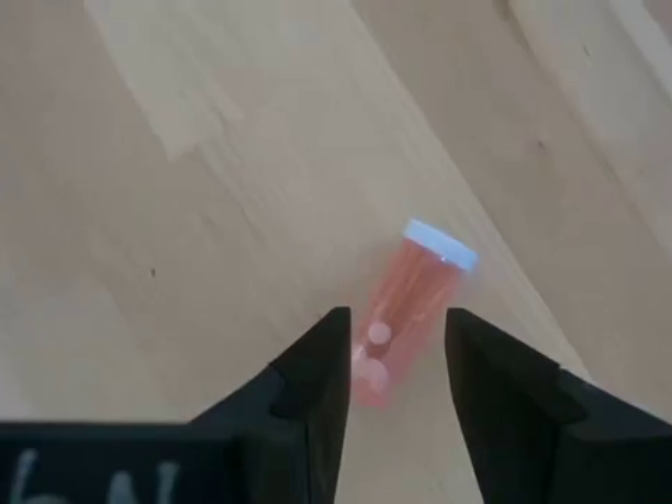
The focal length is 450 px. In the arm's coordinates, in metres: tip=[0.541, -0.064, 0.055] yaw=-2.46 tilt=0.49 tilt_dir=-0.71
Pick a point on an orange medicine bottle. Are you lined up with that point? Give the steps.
Orange medicine bottle: pixel (410, 294)
Spot straight below the gripper: (400, 318)
Gap right in the picture ≈ 0.003 m
Gap up in the picture ≈ 0.009 m
Picture right, in the arm's axes = (cos(yaw), sin(yaw)) = (cos(-2.46), sin(-2.46)) = (-0.777, -0.630)
Picture up, in the arm's axes = (-sin(yaw), cos(yaw)) = (0.630, -0.777)
Move = gap right × picture right + gap up × picture up = 0.003 × (-0.777, -0.630) + 0.009 × (0.630, -0.777) = (0.003, -0.009) m
Goal = tip + move = (0.541, -0.064) + (0.003, -0.009) = (0.544, -0.073) m
Distance to move = √(0.003² + (-0.009)²) = 0.009 m
Lined up (within 0.02 m)? 0.009 < 0.02, so yes
